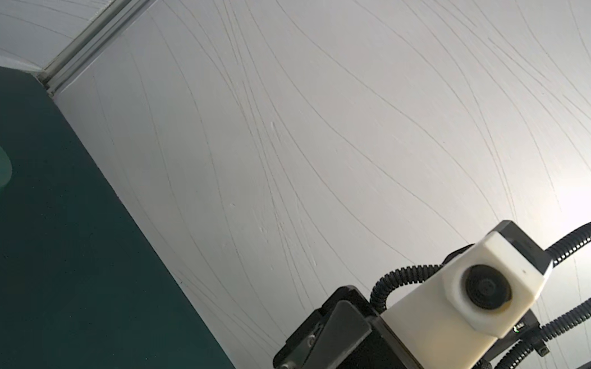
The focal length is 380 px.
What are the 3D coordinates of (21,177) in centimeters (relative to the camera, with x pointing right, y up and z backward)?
(-39.0, 0.5, -60.2)

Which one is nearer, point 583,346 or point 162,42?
point 583,346

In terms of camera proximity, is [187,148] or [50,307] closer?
[50,307]

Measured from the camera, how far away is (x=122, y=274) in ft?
2.101

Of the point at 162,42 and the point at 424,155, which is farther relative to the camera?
the point at 162,42

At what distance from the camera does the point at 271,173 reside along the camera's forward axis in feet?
2.439

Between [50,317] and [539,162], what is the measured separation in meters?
0.769

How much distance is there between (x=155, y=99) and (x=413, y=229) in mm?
551

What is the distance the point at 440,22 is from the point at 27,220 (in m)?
0.699

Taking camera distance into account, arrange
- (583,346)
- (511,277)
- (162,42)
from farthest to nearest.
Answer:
(162,42), (583,346), (511,277)

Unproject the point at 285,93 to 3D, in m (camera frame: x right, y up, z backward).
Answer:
(-0.012, 0.156, -0.732)

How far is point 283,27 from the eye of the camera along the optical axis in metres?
0.729

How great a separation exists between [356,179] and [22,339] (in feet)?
1.710

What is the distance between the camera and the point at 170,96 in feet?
2.585

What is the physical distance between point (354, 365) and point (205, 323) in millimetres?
598

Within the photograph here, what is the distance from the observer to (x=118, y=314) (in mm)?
581

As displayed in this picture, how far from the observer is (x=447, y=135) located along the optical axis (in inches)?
26.03

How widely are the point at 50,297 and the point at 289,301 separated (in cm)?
38.7

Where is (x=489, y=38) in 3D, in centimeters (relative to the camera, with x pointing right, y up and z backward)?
(33.8, 23.3, -64.0)

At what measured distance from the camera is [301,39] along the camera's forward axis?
0.722 metres

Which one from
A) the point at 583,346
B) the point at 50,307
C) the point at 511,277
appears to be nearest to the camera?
the point at 511,277

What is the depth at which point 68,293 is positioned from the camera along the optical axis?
0.541m

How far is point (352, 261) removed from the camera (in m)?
0.710
